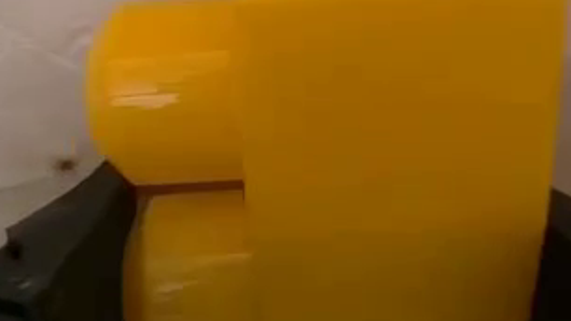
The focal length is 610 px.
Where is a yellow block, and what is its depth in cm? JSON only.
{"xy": [402, 69], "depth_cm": 6.7}
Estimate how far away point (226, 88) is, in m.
0.075
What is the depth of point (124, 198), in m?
0.088
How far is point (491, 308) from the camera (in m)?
0.078
